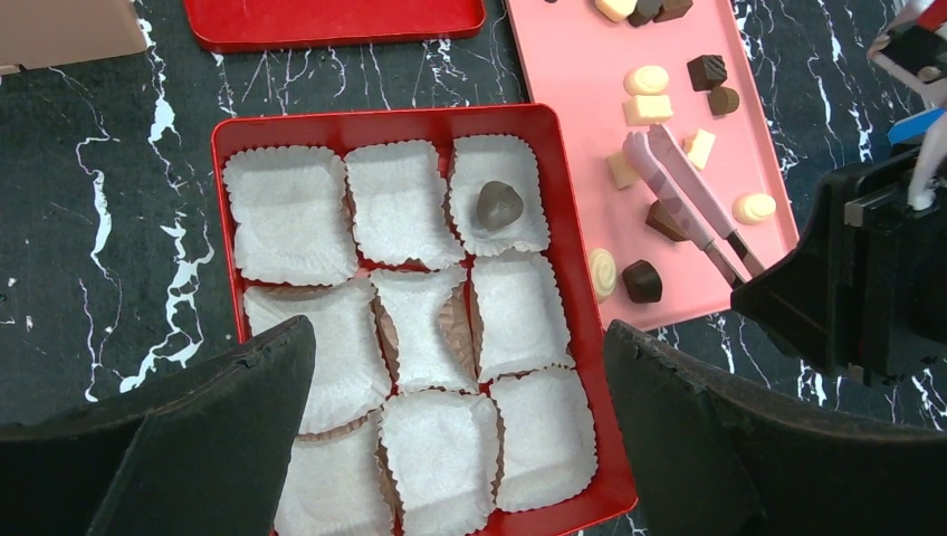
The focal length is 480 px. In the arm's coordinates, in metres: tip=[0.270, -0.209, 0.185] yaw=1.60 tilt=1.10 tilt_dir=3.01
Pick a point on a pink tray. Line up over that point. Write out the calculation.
Pink tray: pixel (580, 49)
Spot straight below the gripper: (387, 349)
Error right in the image ≈ 0.148 m
Error up in the image ≈ 0.240 m
Image right, in the arm's axes = (cos(yaw), sin(yaw)) = (cos(1.60), sin(1.60)) = (-0.029, 1.000)
Image up, in the arm's axes = (-sin(yaw), cos(yaw)) = (-1.000, -0.029)
Move = error right × image right + error up × image up = 0.148 × (-0.029, 1.000) + 0.240 × (-1.000, -0.029) = (-0.244, 0.141) m
Goal = tip + move = (0.270, -0.209) + (-0.244, 0.141) = (0.026, -0.068) m
Distance to move = √((-0.244)² + 0.141²) = 0.282 m
Lined up to begin with (within 0.02 m)? 0.282 ≥ 0.02, so no
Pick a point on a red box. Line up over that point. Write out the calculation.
Red box: pixel (346, 131)
Spot straight below the gripper: (387, 349)
Error right in the image ≈ -0.030 m
Error up in the image ≈ 0.125 m
Image right, in the arm's axes = (cos(yaw), sin(yaw)) = (cos(1.60), sin(1.60)) = (-0.029, 1.000)
Image up, in the arm's axes = (-sin(yaw), cos(yaw)) = (-1.000, -0.029)
Move = error right × image right + error up × image up = -0.030 × (-0.029, 1.000) + 0.125 × (-1.000, -0.029) = (-0.124, -0.034) m
Goal = tip + move = (0.270, -0.209) + (-0.124, -0.034) = (0.146, -0.243) m
Distance to move = √((-0.124)² + (-0.034)²) = 0.129 m
Lined up to begin with (within 0.02 m)? 0.129 ≥ 0.02, so no
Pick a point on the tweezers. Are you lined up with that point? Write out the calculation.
Tweezers: pixel (656, 156)
Spot straight below the gripper: (387, 349)
Error right in the image ≈ 0.167 m
Error up in the image ≈ 0.126 m
Image right, in the arm's axes = (cos(yaw), sin(yaw)) = (cos(1.60), sin(1.60)) = (-0.029, 1.000)
Image up, in the arm's axes = (-sin(yaw), cos(yaw)) = (-1.000, -0.029)
Move = error right × image right + error up × image up = 0.167 × (-0.029, 1.000) + 0.126 × (-1.000, -0.029) = (-0.131, 0.163) m
Goal = tip + move = (0.270, -0.209) + (-0.131, 0.163) = (0.139, -0.046) m
Distance to move = √((-0.131)² + 0.163²) = 0.209 m
Lined up (within 0.02 m)? 0.209 ≥ 0.02, so no
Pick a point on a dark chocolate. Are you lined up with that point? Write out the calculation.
Dark chocolate: pixel (721, 97)
Spot straight below the gripper: (387, 349)
Error right in the image ≈ 0.278 m
Error up in the image ≈ 0.217 m
Image right, in the arm's axes = (cos(yaw), sin(yaw)) = (cos(1.60), sin(1.60)) = (-0.029, 1.000)
Image up, in the arm's axes = (-sin(yaw), cos(yaw)) = (-1.000, -0.029)
Move = error right × image right + error up × image up = 0.278 × (-0.029, 1.000) + 0.217 × (-1.000, -0.029) = (-0.225, 0.272) m
Goal = tip + move = (0.270, -0.209) + (-0.225, 0.272) = (0.045, 0.063) m
Distance to move = √((-0.225)² + 0.272²) = 0.353 m
Lined up (within 0.02 m)? 0.353 ≥ 0.02, so no
